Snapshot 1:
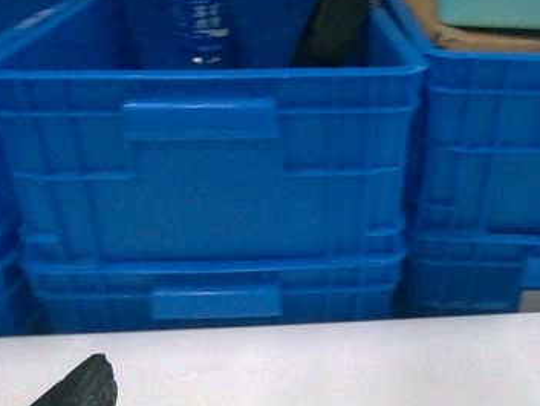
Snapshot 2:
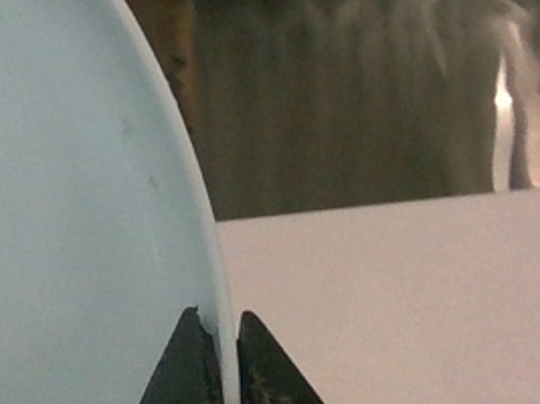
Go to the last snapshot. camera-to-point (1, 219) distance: 11 cm
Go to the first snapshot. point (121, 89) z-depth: 43 cm
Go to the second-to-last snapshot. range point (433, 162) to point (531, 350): 17 cm
